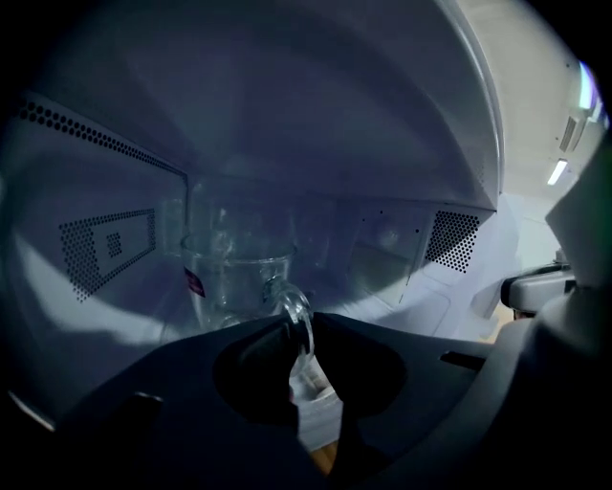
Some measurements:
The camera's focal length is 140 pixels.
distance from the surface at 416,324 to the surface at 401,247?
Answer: Roughly 0.105 meters in a straight line.
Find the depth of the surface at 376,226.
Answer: Around 0.216 meters.
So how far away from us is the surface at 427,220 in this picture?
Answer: The depth is 0.143 meters.
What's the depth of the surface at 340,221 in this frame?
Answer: I'd estimate 0.297 meters.
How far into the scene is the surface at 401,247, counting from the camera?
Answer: Roughly 0.176 meters from the viewpoint.
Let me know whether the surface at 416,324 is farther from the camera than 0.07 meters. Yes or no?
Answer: yes
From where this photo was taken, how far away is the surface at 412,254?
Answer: Somewhere near 0.160 meters.
